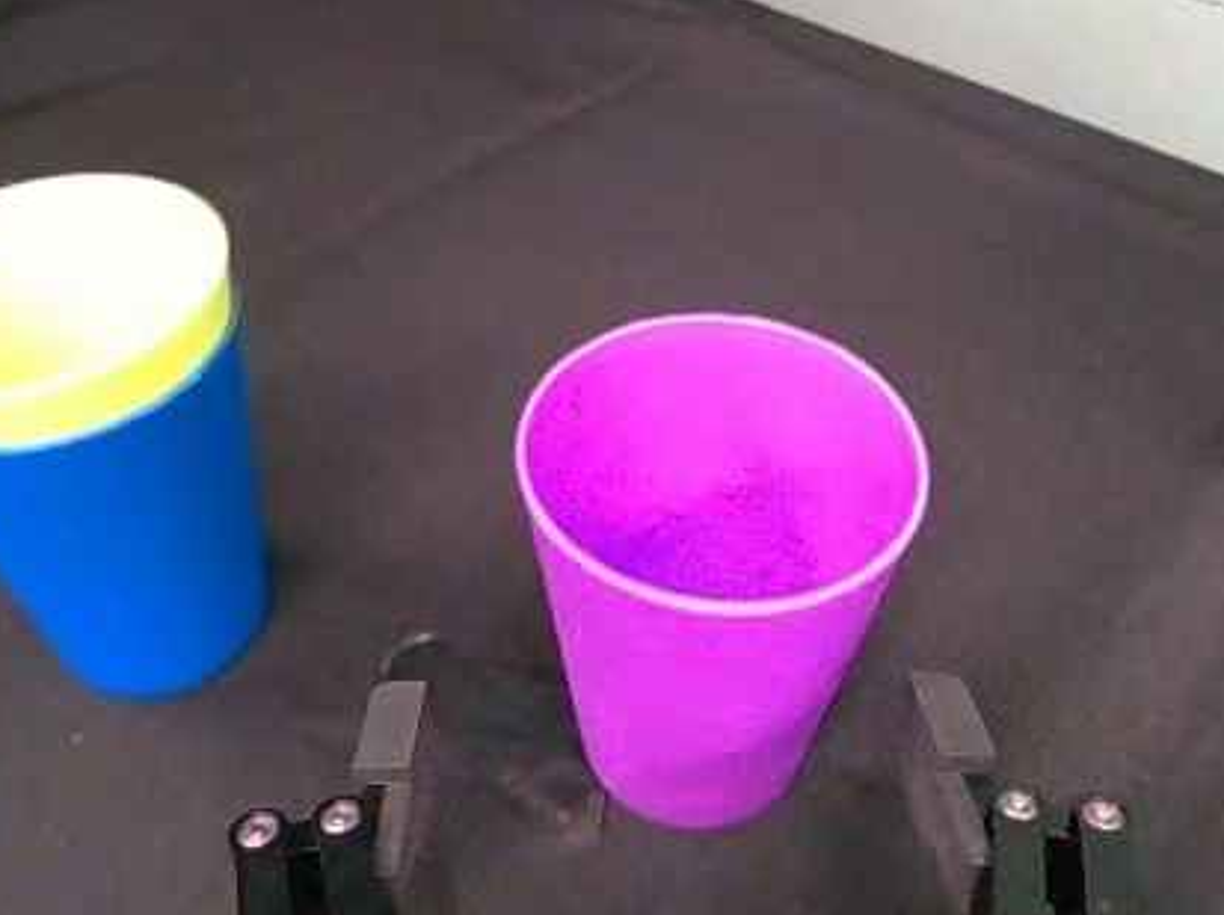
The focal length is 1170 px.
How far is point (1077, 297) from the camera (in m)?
0.348
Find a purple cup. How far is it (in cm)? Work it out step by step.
Pixel: (721, 472)
Endpoints: (686, 319), (796, 768)
Apparent span = sqrt((796 - 686)^2 + (768 - 319)^2) = 462 px
True span: about 8.4 cm
Distance = focal length * true span / apparent span = 1170 * 8.4 / 462 = 21.3 cm
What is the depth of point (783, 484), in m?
0.222
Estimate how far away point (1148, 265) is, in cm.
36.1
